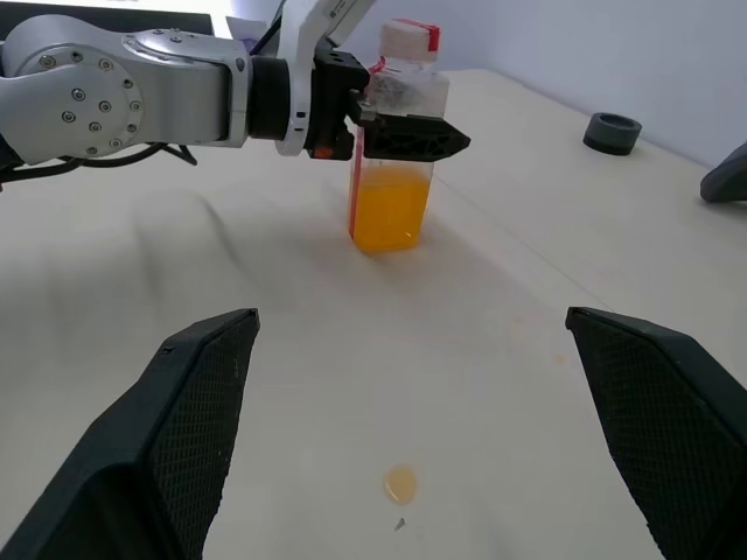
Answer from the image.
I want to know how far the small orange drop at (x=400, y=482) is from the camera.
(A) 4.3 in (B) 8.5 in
B
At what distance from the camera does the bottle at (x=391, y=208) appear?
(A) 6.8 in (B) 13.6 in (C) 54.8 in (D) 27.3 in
B
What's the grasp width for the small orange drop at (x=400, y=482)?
0.6 in
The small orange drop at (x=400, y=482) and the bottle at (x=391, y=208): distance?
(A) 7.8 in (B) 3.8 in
A
